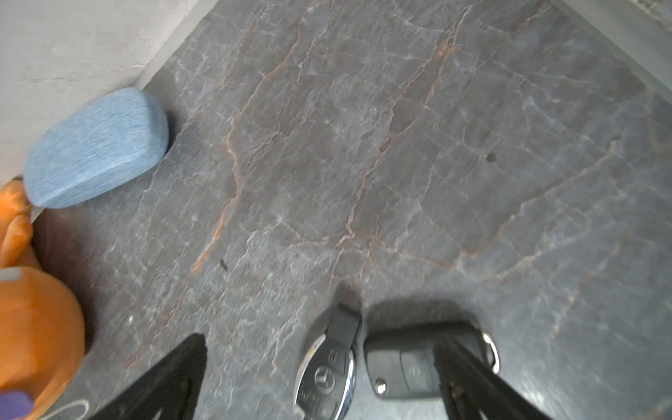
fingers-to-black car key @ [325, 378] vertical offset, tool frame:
Down: 2.3 in
